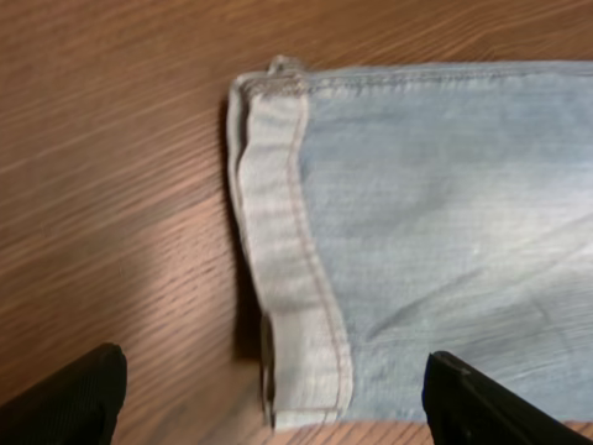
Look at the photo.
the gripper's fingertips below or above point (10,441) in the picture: above
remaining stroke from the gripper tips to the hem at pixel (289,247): 5in
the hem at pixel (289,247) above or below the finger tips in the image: above
